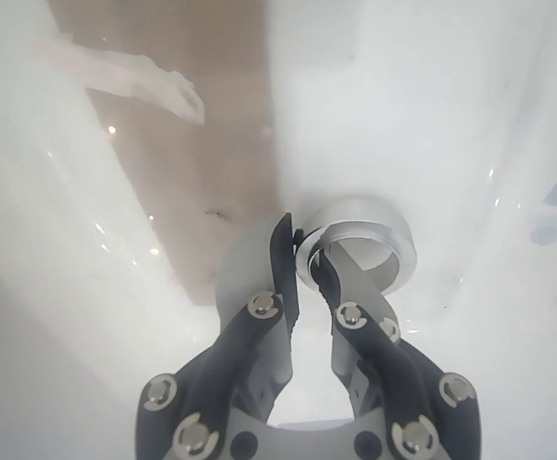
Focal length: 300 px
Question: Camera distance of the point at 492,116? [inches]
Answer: The distance between the lens and the point at 492,116 is 3.4 in.

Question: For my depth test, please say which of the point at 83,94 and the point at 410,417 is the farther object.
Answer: In this photo, of the point at 83,94 and the point at 410,417, the more distant one is the point at 83,94.

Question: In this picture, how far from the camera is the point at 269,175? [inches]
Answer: The distance between the camera and the point at 269,175 comes out to 4.4 in.

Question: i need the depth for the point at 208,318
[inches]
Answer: In camera coordinates, the point at 208,318 has a depth of 7.1 in.

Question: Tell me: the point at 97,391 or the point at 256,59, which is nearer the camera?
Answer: Between the point at 256,59 and the point at 97,391, the nearer to the camera turns out to be the point at 256,59.

